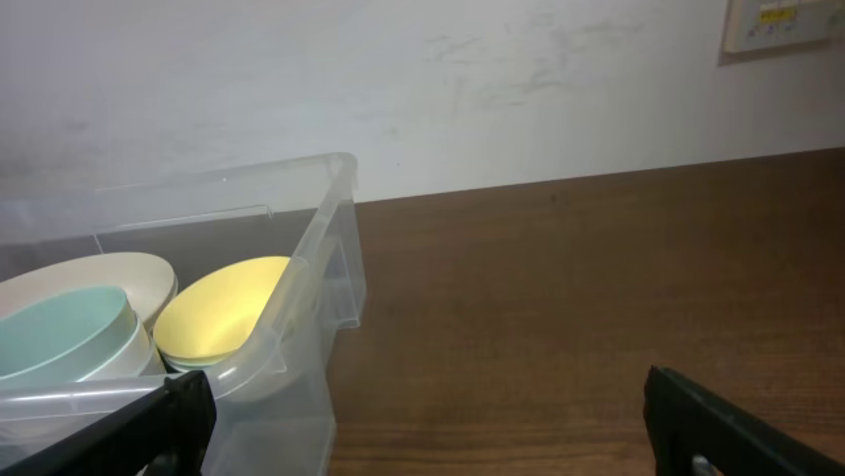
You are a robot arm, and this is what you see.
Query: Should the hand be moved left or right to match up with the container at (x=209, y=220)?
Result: Left
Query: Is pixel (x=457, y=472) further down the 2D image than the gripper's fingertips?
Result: Yes
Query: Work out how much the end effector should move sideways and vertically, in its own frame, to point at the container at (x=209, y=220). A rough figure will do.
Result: 21 centimeters to the left, 9 centimeters down
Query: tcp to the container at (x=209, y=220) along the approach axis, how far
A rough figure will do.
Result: 32 centimeters
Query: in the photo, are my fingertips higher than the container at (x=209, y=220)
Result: No
